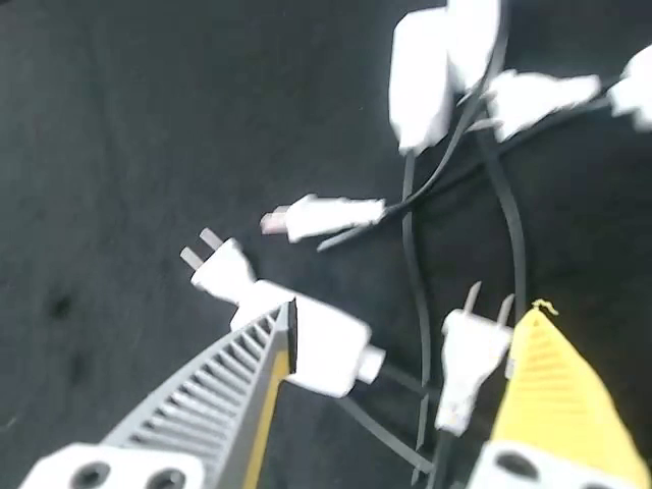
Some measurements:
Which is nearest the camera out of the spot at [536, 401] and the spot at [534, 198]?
The spot at [536, 401] is in front.
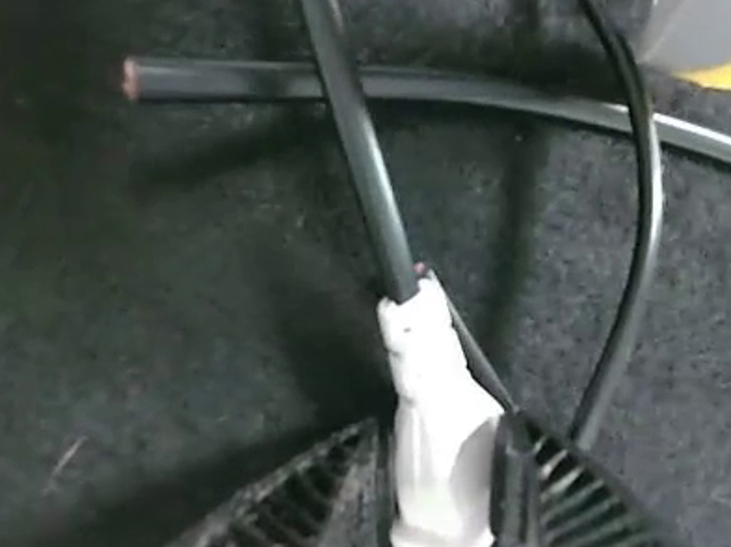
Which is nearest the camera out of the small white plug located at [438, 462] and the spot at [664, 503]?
The small white plug located at [438, 462] is in front.
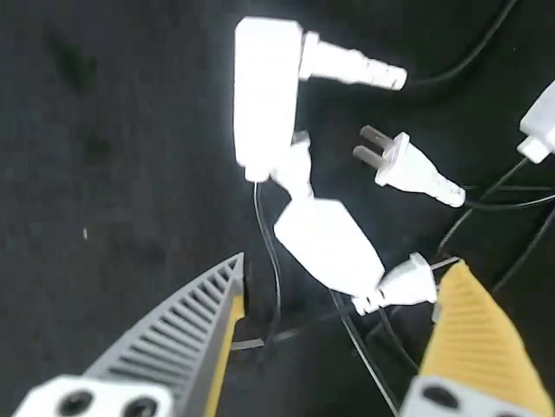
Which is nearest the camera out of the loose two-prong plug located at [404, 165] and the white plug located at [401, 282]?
The loose two-prong plug is in front.
